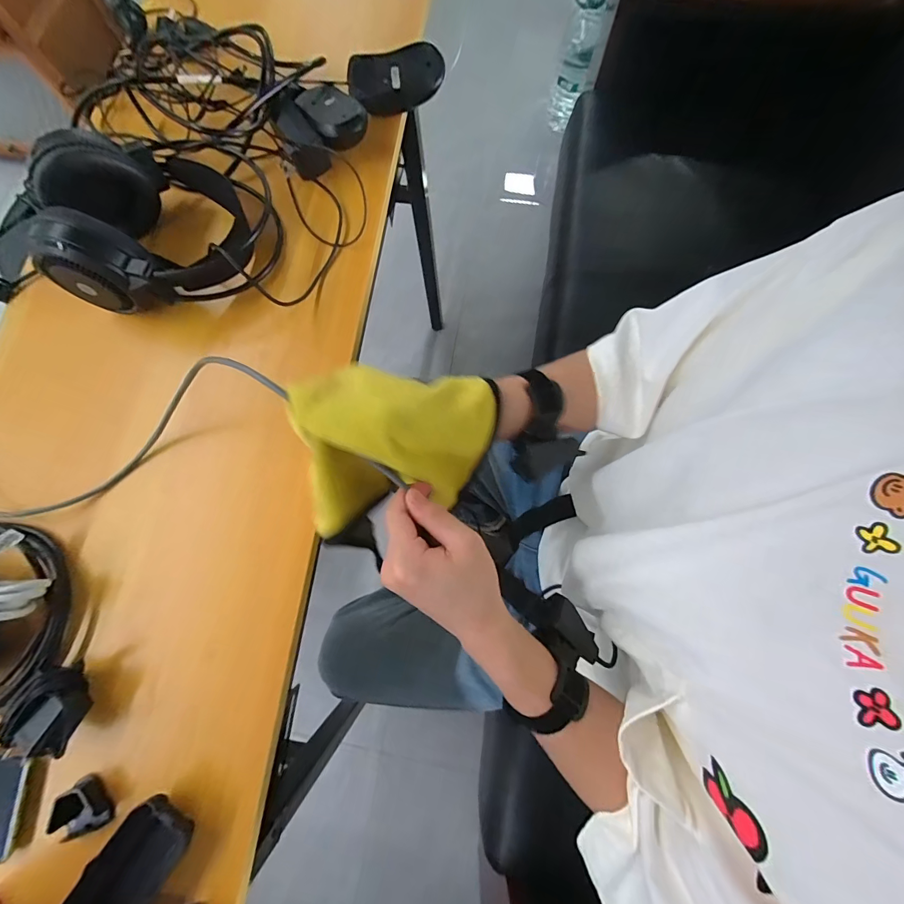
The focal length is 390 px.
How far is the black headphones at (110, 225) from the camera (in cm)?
39.4
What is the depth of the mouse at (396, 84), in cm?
46.7
